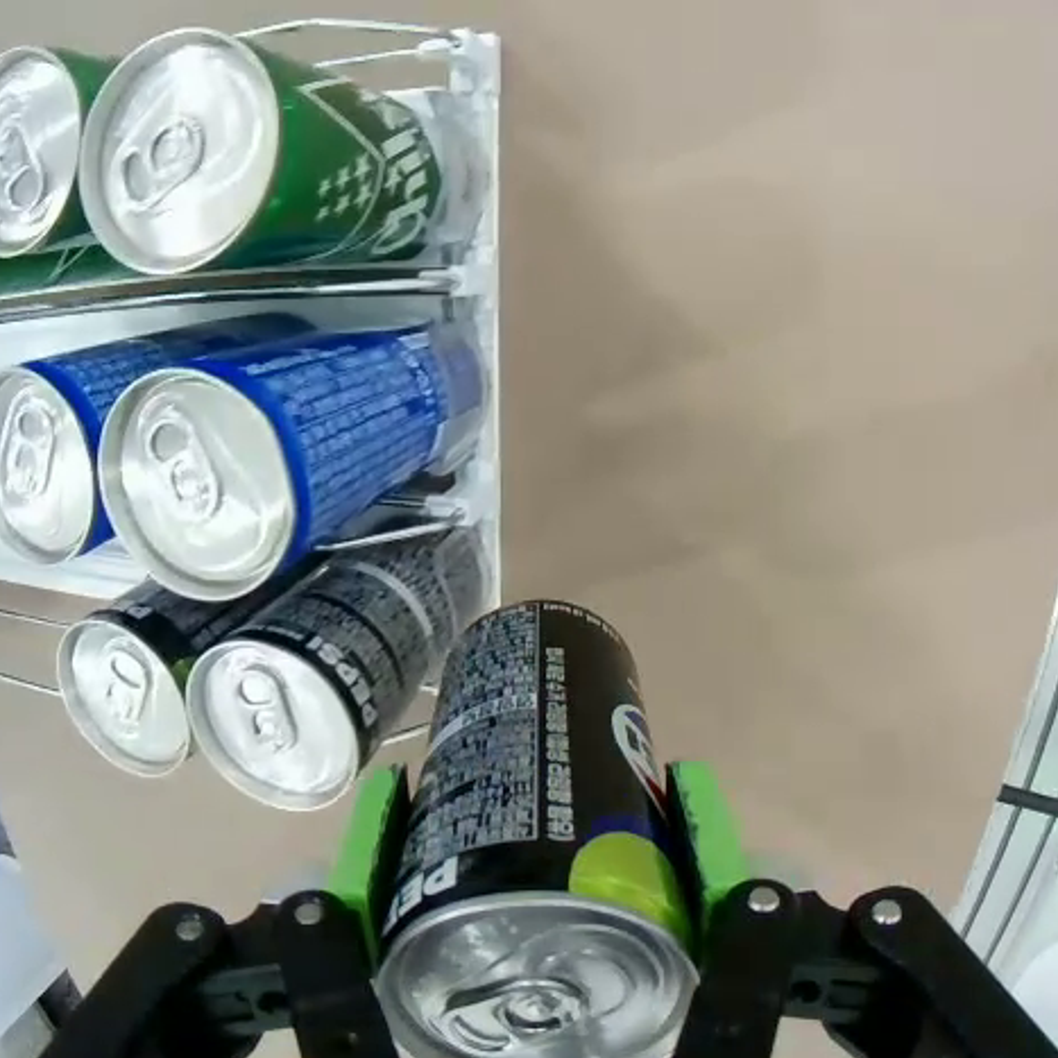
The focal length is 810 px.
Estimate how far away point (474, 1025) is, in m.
0.11
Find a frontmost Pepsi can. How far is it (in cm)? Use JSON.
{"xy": [243, 454], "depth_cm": 16.1}
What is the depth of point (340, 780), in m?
0.20
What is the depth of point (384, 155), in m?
0.18
